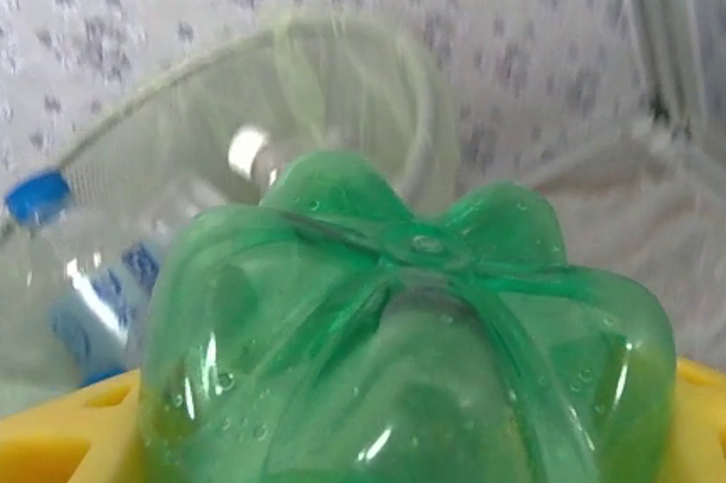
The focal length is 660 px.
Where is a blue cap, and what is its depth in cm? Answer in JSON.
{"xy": [39, 196], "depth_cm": 35.4}
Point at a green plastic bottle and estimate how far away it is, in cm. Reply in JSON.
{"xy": [373, 376], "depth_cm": 7.0}
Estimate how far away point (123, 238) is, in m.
0.38
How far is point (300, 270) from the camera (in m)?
0.08
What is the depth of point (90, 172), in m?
0.41
